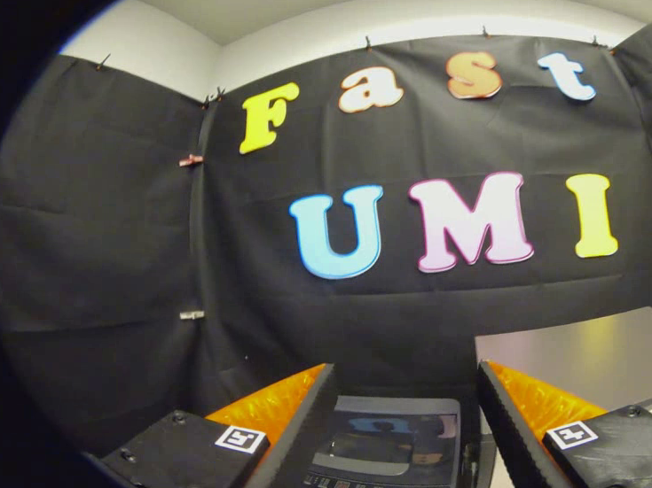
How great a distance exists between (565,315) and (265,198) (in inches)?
44.89

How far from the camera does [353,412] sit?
546 mm

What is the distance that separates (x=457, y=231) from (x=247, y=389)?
1.125 m

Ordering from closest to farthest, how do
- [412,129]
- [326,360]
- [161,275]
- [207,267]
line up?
[412,129]
[326,360]
[161,275]
[207,267]

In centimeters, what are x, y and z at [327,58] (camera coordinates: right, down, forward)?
(-6.6, -92.6, 103.1)

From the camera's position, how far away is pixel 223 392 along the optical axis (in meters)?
1.100

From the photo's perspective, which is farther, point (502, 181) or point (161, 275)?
point (161, 275)

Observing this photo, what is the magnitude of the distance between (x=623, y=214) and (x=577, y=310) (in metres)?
0.395

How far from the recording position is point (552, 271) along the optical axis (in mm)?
659

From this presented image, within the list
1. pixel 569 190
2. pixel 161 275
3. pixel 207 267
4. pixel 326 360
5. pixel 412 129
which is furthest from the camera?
pixel 207 267

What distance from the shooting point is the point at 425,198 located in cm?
84.1

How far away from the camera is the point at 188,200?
3.988 feet

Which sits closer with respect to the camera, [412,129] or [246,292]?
[412,129]

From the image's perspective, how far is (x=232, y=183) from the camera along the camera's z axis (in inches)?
46.13

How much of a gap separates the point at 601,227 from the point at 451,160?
21.40 inches

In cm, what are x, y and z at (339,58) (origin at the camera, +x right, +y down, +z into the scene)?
(-1.4, -89.7, 100.3)

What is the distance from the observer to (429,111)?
2.749 feet

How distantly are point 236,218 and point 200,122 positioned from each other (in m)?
0.672

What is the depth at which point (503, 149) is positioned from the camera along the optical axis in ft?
2.402

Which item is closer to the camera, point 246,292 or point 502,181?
point 502,181

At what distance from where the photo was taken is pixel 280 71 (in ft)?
3.707

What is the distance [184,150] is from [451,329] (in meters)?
1.398

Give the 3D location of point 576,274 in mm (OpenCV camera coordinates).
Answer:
(727, 101, 621)
